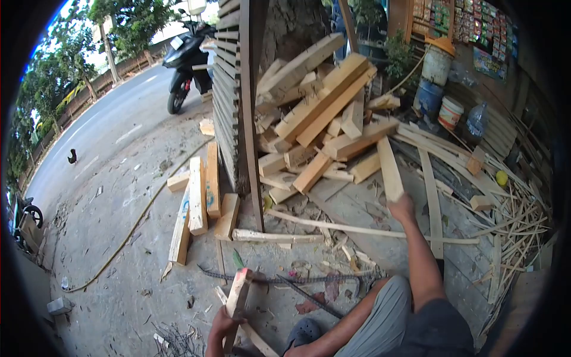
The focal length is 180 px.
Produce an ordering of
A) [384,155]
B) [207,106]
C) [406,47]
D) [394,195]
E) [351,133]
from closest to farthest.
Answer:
[394,195] → [351,133] → [384,155] → [406,47] → [207,106]

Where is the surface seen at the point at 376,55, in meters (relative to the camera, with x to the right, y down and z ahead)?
(1.035, -1.407, 1.530)

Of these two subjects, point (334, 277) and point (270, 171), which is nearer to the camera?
point (334, 277)

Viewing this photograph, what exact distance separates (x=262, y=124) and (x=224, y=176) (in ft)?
1.845

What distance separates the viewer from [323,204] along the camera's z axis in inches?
33.27

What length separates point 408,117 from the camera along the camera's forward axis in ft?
4.305

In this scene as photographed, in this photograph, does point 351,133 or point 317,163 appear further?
point 317,163

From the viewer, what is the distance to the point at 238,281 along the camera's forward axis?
0.610m

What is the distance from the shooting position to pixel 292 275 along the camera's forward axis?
70.1 cm

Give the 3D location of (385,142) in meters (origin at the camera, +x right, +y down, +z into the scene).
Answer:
(0.499, -0.184, 0.801)

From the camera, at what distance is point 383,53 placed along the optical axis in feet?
4.958

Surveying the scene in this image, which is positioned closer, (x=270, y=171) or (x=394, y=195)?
(x=394, y=195)

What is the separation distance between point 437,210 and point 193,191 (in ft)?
4.146

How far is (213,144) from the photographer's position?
106.5 centimetres

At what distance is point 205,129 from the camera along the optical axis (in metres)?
1.363

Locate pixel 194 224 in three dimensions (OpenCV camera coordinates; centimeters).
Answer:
(-40.5, 20.1, 72.7)

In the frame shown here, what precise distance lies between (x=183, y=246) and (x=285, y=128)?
0.715 m

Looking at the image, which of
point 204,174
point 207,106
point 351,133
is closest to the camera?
point 351,133

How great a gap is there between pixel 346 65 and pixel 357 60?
5.4 cm

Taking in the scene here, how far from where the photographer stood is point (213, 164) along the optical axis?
3.150 feet

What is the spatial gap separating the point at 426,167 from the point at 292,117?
2.814 ft

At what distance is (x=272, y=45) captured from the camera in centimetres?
64.5

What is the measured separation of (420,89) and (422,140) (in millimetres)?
771
